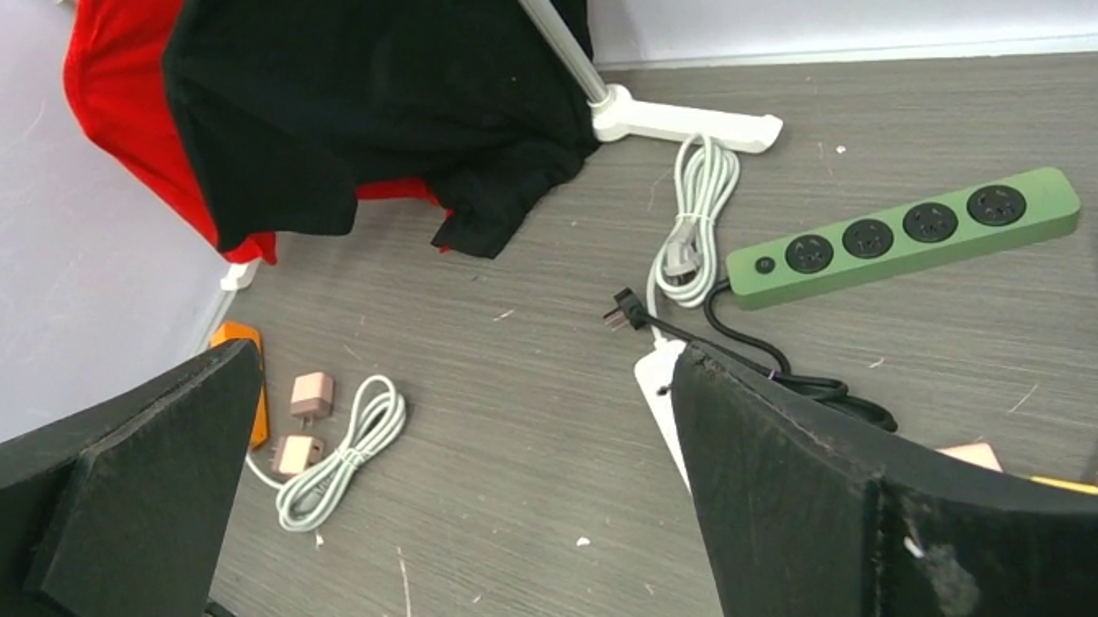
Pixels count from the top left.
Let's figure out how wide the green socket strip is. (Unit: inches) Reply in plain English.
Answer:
2.1 inches, roughly.
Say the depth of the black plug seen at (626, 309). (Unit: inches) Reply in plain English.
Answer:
I'd estimate 25.4 inches.
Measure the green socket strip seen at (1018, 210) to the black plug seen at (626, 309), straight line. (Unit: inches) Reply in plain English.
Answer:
It's about 12.0 inches.
